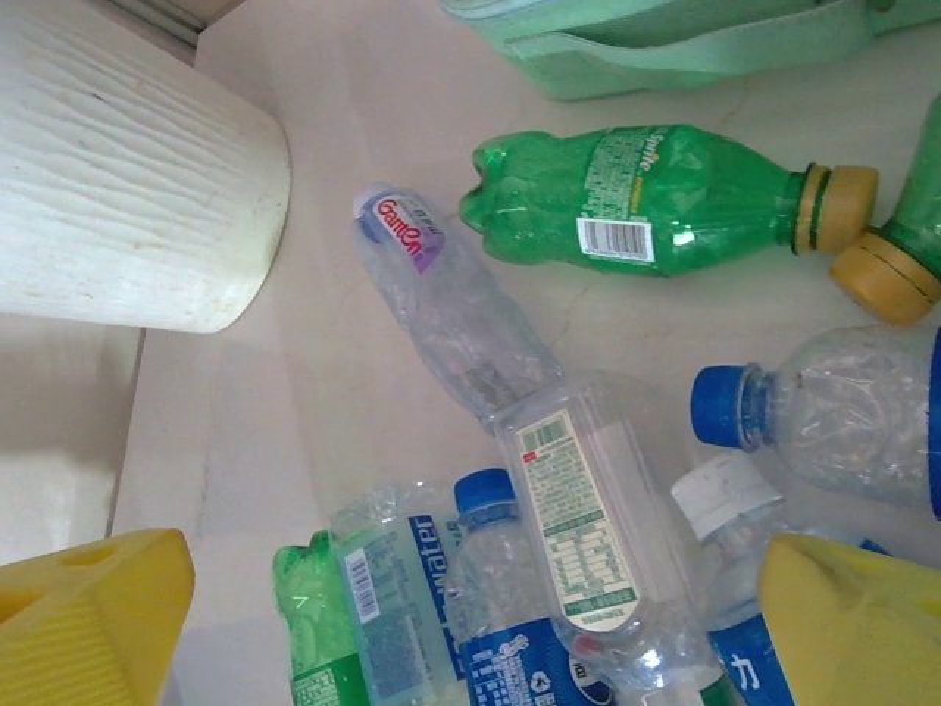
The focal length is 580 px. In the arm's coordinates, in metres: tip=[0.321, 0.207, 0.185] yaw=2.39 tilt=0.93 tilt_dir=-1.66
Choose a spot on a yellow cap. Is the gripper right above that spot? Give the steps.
Yellow cap: at (844, 209)
Spot straight below the gripper: (720, 520)
Gap right in the picture ≈ 0.046 m
Gap up in the picture ≈ 0.099 m
Picture right, in the arm's axes = (cos(yaw), sin(yaw)) = (cos(2.39), sin(2.39)) = (-0.731, 0.683)
Picture up, in the arm's axes = (-sin(yaw), cos(yaw)) = (-0.683, -0.731)
Move = gap right × picture right + gap up × picture up = 0.046 × (-0.731, 0.683) + 0.099 × (-0.683, -0.731) = (-0.101, -0.041) m
Goal = tip + move = (0.321, 0.207) + (-0.101, -0.041) = (0.220, 0.166) m
Length of the move = √((-0.101)² + (-0.041)²) = 0.109 m
Lined up (within 0.02 m)? 0.109 ≥ 0.02, so no
